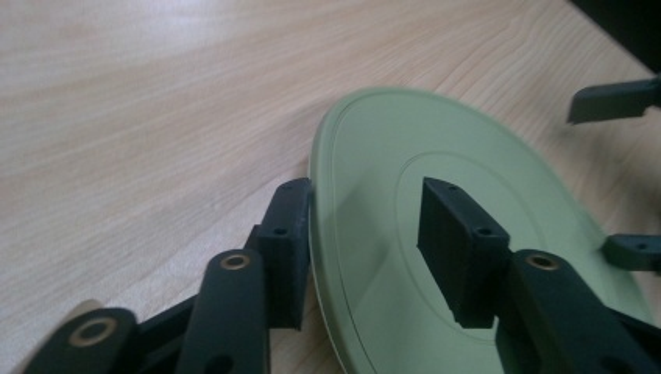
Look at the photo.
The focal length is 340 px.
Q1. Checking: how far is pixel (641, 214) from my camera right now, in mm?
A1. 223 mm.

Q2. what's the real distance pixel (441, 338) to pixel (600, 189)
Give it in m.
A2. 0.192 m.

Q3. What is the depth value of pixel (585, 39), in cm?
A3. 32.0 cm.

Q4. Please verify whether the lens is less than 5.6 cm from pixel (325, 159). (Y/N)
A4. N.

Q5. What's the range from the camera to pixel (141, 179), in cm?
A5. 12.4 cm.

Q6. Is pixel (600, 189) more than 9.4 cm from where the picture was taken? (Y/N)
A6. Y.

